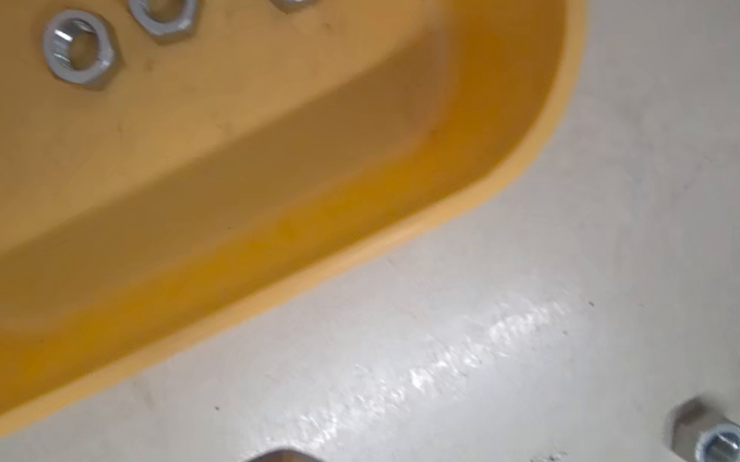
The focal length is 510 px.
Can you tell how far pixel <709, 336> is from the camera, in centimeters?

24.5 cm or so.

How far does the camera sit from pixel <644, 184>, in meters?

It's about 0.229 m away.

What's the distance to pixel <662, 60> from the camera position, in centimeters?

Close to 22.3 cm.

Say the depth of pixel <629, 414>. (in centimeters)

I'd estimate 24.3 cm.

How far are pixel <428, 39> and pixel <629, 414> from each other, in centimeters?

17.6 cm

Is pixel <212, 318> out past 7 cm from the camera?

Yes.

